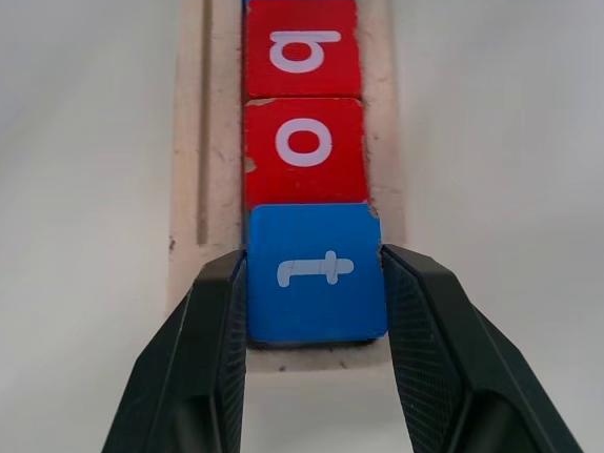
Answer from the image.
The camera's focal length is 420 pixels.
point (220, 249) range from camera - 10.5 cm
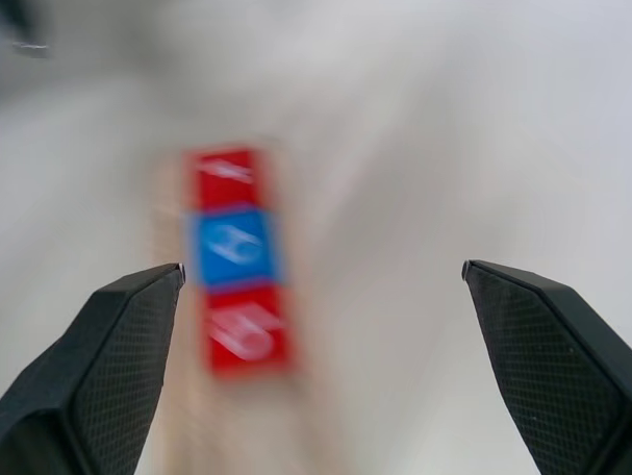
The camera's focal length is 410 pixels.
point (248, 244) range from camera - 16.8 cm
